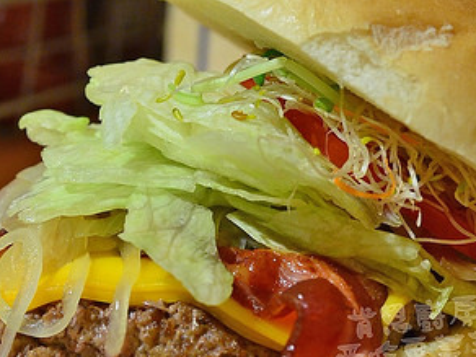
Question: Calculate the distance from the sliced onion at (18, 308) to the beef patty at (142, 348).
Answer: around 2.7 centimeters

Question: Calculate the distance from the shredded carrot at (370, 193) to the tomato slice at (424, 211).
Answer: around 1.5 centimeters

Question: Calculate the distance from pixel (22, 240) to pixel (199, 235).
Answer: around 3.8 centimeters

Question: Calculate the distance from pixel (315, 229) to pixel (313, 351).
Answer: around 2.9 centimeters

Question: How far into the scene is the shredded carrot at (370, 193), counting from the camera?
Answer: around 32.1 centimeters

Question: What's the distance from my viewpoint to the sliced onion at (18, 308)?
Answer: around 31.1 centimeters

